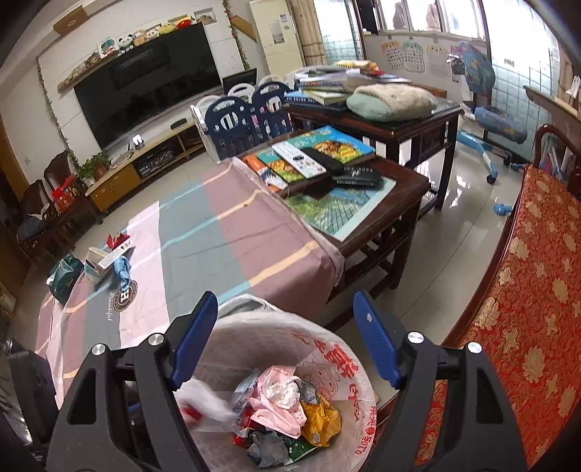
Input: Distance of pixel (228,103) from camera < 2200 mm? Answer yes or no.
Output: yes
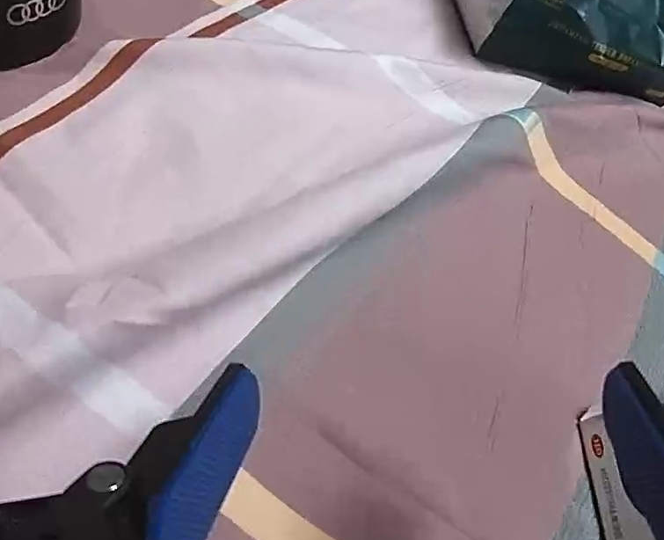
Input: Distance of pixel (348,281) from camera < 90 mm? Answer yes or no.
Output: no
